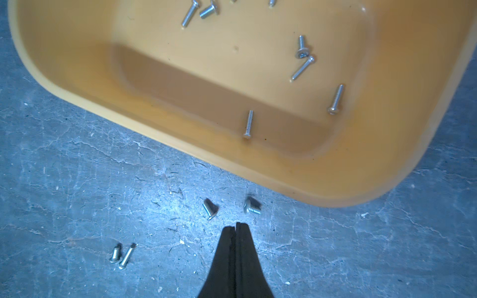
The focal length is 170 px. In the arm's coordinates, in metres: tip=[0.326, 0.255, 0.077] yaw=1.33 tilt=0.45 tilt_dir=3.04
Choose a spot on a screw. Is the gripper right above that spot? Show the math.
Screw: at (333, 110)
Where the gripper would land: (240, 199)
Error right in the image ≈ 0.081 m
Error up in the image ≈ 0.078 m
Image right, in the arm's axes = (cos(yaw), sin(yaw)) = (cos(1.33), sin(1.33)) = (0.238, 0.971)
Image up, in the arm's axes = (-sin(yaw), cos(yaw)) = (-0.971, 0.238)
Move = error right * image right + error up * image up = 0.081 * (0.238, 0.971) + 0.078 * (-0.971, 0.238) = (-0.056, 0.097) m
New position = tip + move = (0.326, 0.255) + (-0.056, 0.097) = (0.270, 0.352) m
Distance to move = sqrt((-0.056)^2 + 0.097^2) = 0.112 m
Lined up (within 0.02 m)? 0.112 >= 0.02, so no
